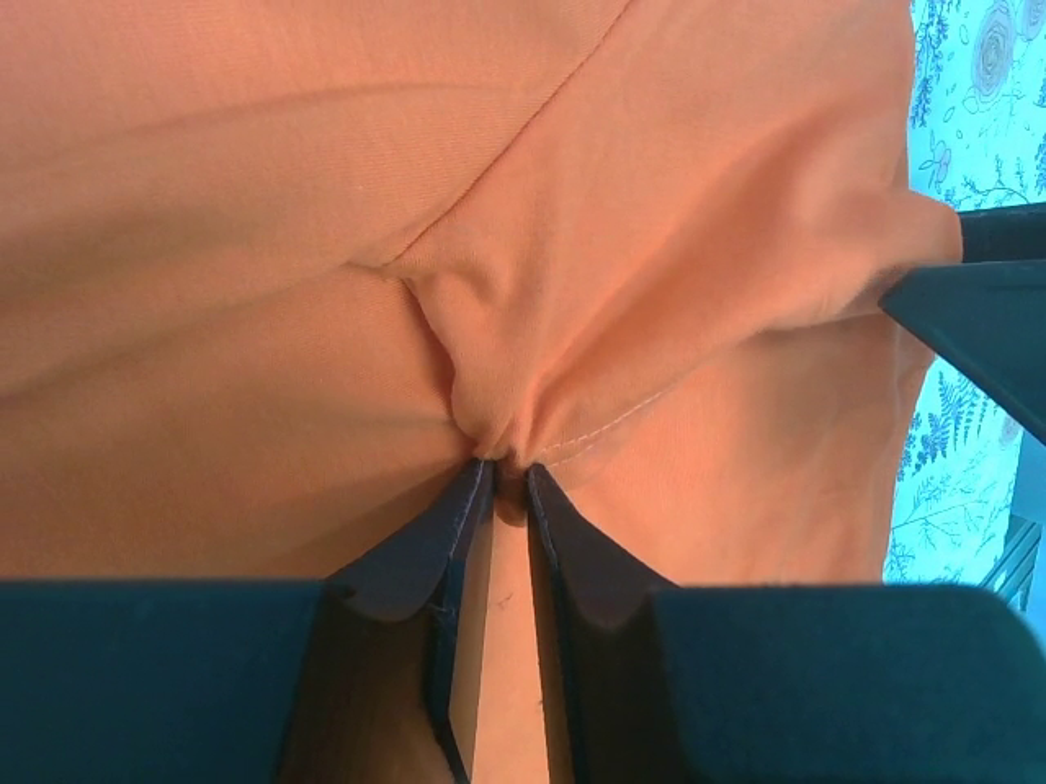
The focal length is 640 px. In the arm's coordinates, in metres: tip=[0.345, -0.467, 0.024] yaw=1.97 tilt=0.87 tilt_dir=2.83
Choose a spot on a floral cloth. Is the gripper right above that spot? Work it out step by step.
Floral cloth: at (978, 98)
Where the gripper would land: (504, 475)
Error right in the image ≈ 0.243 m
Error up in the image ≈ 0.108 m
Image right, in the arm's axes = (cos(yaw), sin(yaw)) = (cos(1.97), sin(1.97)) = (-0.389, 0.921)
Image up, in the arm's axes = (-sin(yaw), cos(yaw)) = (-0.921, -0.389)
Move = error right * image right + error up * image up = 0.243 * (-0.389, 0.921) + 0.108 * (-0.921, -0.389) = (-0.194, 0.182) m
Target = tip + move = (0.345, -0.467) + (-0.194, 0.182) = (0.151, -0.285) m
Length of the move = sqrt((-0.194)^2 + 0.182^2) = 0.266 m
Lined up (within 0.02 m)? 0.266 >= 0.02, so no
